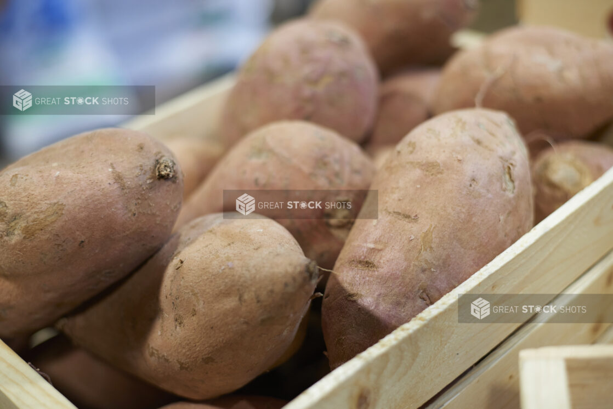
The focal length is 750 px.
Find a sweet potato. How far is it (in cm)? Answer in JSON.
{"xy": [203, 308], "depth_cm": 38.6}
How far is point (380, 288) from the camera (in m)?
0.415
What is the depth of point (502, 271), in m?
0.399
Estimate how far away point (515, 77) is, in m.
0.549
